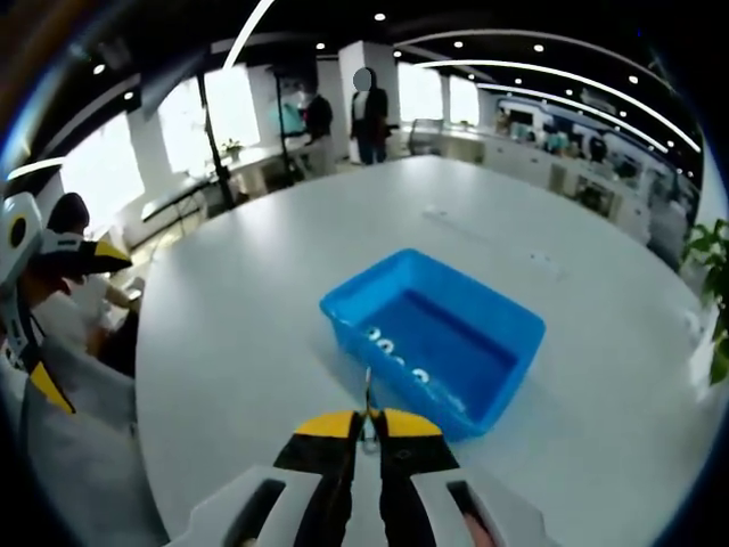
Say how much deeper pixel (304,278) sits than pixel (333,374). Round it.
By about 11 cm.
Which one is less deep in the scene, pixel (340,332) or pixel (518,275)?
Pixel (340,332) is closest.
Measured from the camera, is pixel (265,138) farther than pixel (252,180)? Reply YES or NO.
YES.
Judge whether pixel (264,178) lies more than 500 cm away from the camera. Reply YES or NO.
NO.
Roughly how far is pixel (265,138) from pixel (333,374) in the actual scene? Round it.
Best guess: 379 cm.
